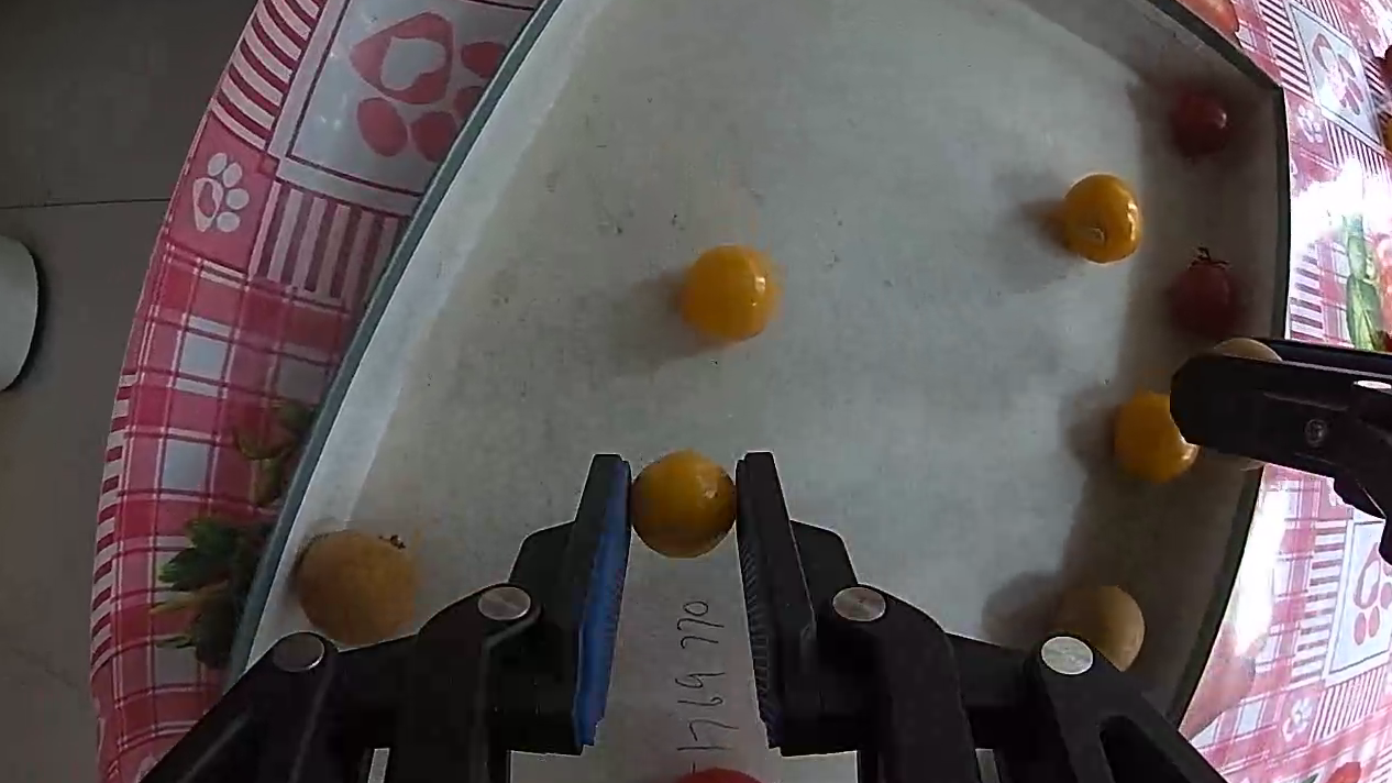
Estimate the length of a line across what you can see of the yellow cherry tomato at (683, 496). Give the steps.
True size ≈ 2.0 cm
Endpoints: (683, 450), (683, 559)
Apparent size = 559 − 450 = 109 px
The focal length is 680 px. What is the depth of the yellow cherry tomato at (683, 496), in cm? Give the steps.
Depth = focal length × true size ÷ apparent size = 680 × 2.0 ÷ 109 = 12.5 cm
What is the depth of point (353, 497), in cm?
14.3
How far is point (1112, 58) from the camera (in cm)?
18.7
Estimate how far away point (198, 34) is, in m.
0.790
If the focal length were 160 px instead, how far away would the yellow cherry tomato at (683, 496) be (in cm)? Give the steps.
Depth = focal length × true size ÷ apparent size = 160 × 2.0 ÷ 109 = 2.9 cm
